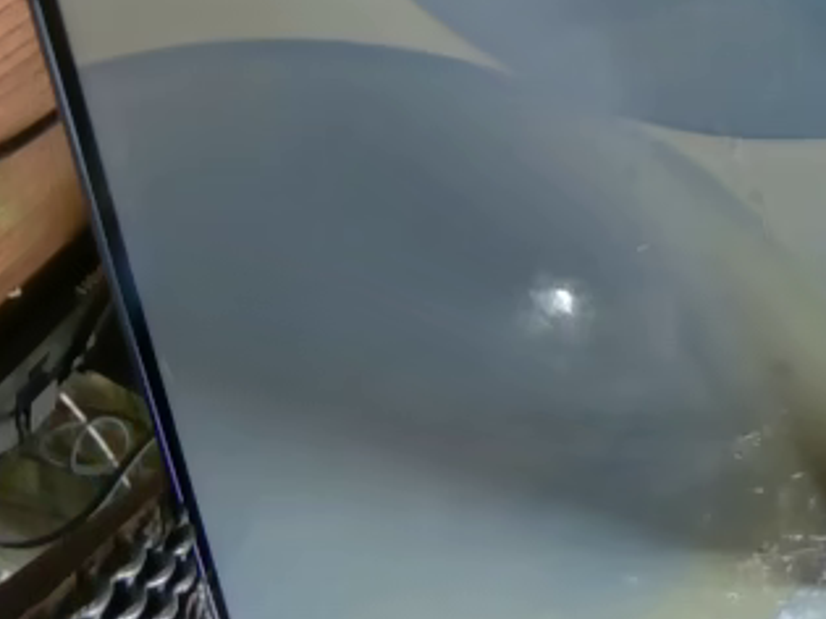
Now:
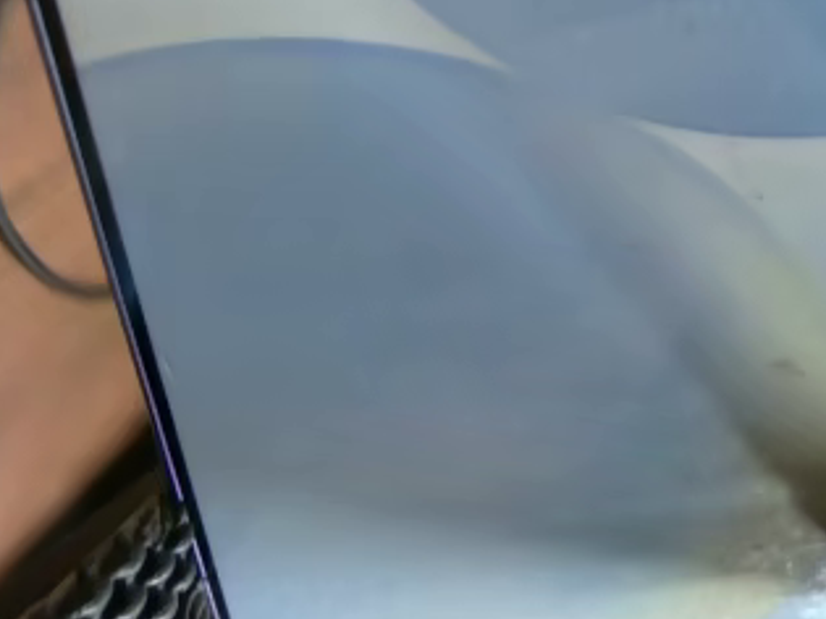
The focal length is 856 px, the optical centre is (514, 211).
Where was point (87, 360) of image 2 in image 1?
out of view
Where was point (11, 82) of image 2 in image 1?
out of view
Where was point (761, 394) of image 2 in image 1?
moved
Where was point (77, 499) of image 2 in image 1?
out of view
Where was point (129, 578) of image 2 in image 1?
on the gripper
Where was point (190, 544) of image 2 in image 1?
on the gripper
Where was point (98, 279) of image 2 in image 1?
out of view
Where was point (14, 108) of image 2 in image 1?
out of view
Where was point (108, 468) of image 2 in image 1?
out of view
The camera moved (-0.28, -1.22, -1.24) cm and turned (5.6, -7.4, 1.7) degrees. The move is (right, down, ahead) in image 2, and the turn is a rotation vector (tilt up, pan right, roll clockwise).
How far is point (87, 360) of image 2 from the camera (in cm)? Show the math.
Match in image 1: out of view, so can't triangulate
Depth ≈ 34.3 cm
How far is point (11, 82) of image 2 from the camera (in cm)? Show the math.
Match in image 1: out of view, so can't triangulate
Depth ≈ 23.2 cm
